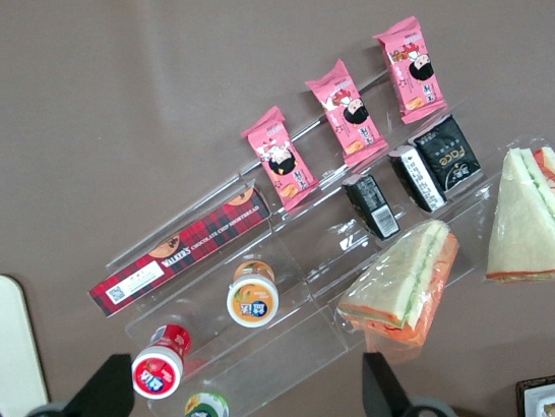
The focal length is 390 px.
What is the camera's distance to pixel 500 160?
57.3 cm

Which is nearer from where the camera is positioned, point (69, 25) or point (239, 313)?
point (239, 313)

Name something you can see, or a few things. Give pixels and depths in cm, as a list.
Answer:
- sandwich (539, 221): 35.8 cm

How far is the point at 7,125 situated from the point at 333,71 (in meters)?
0.461

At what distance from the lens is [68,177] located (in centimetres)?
56.2

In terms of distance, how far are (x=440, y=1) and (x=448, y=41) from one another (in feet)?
0.178

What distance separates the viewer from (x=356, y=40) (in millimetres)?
552

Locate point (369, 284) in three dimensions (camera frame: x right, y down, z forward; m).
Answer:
(0.090, 0.075, 0.384)

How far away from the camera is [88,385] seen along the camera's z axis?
0.113 meters

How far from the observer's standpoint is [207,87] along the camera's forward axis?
21.83 inches

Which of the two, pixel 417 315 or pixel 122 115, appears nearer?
pixel 417 315

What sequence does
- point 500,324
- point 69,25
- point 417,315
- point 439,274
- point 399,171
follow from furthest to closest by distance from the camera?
point 500,324
point 69,25
point 399,171
point 439,274
point 417,315

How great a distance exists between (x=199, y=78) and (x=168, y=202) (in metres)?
0.181

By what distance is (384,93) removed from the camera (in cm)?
55.5

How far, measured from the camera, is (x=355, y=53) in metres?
0.554

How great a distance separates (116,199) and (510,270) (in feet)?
1.658

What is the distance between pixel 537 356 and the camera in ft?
1.988

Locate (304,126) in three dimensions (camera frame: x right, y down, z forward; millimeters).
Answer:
(38, -116, 561)
